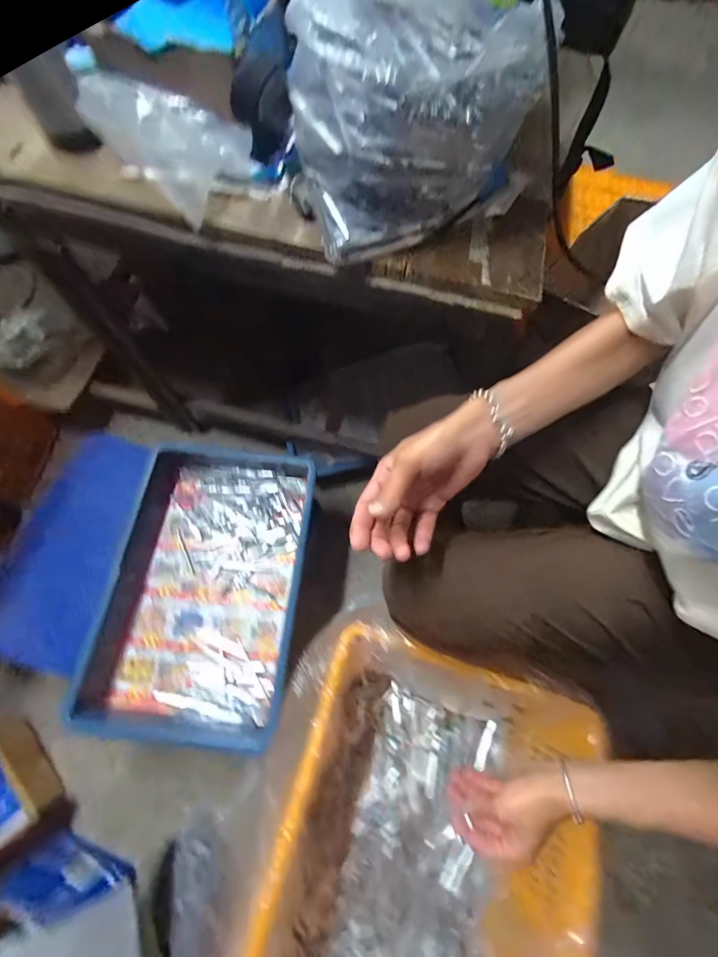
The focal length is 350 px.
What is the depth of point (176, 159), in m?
0.322
